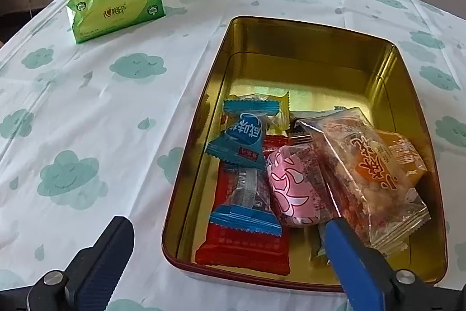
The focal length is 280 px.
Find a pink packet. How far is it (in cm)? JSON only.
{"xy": [290, 186], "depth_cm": 16.0}
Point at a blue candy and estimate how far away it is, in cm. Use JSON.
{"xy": [245, 132], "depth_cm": 19.2}
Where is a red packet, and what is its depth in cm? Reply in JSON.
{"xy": [245, 241], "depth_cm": 17.4}
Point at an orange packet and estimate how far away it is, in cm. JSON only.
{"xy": [367, 173], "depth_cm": 15.0}
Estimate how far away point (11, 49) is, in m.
0.356
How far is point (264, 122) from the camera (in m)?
0.205
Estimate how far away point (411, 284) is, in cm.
6.4
